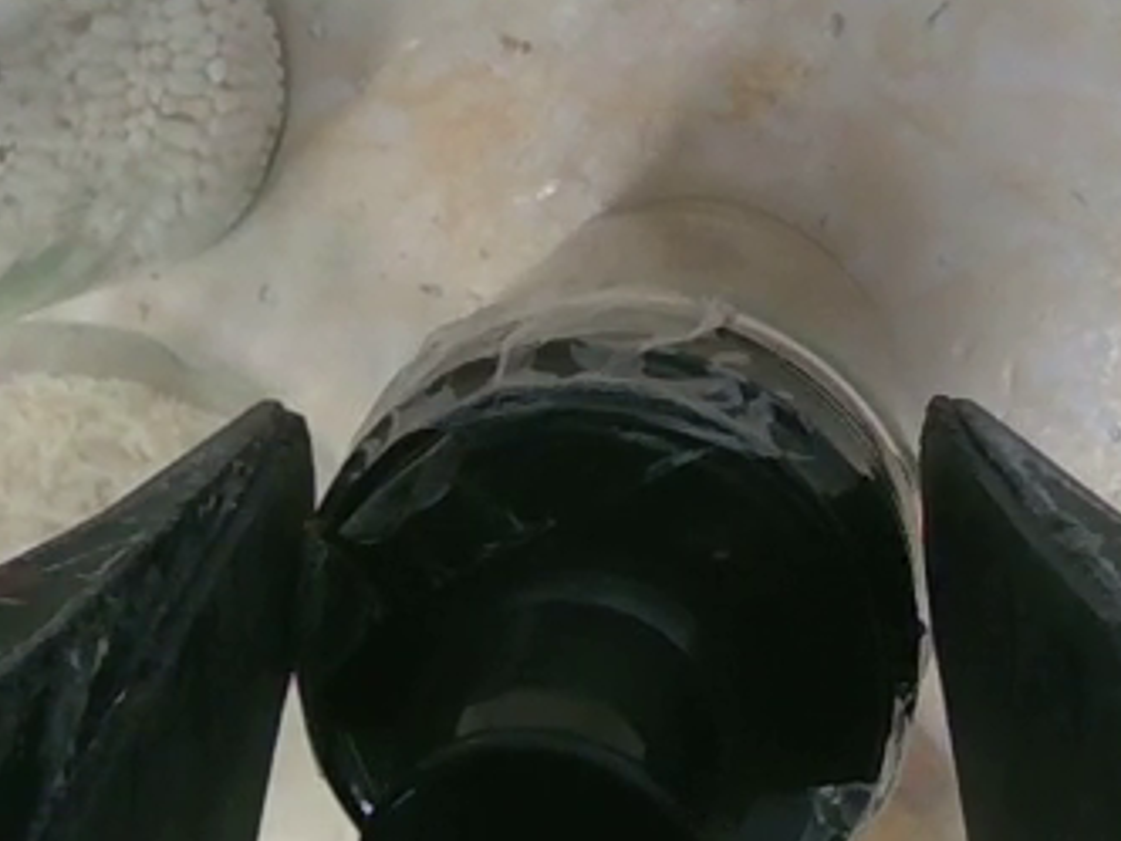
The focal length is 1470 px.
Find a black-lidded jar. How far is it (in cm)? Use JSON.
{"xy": [612, 616], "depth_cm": 11.3}
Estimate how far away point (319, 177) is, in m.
0.24
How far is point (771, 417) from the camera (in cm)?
12.6
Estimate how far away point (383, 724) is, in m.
0.12
